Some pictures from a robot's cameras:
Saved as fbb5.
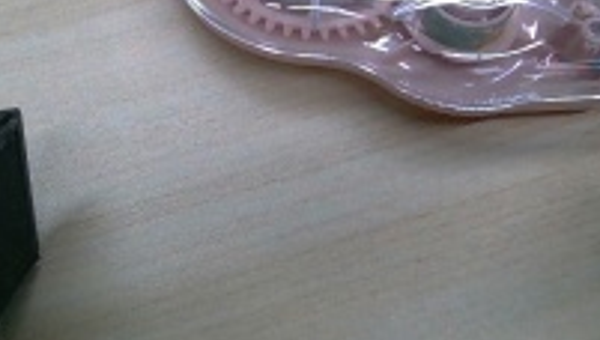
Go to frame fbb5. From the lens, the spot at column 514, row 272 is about 101 mm away.
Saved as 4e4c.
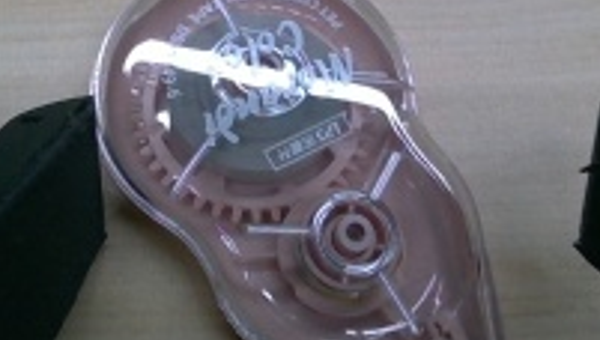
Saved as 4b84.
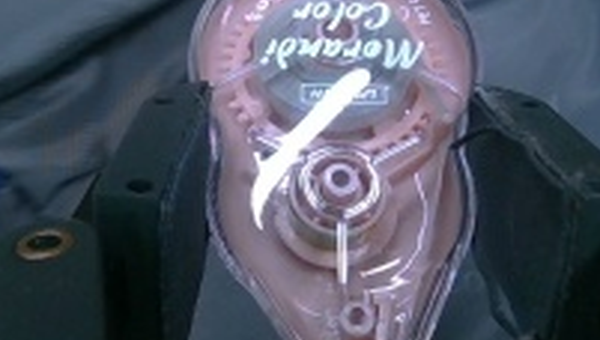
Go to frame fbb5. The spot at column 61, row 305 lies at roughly 99 mm from the camera.
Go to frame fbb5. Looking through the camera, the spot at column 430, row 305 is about 99 mm away.
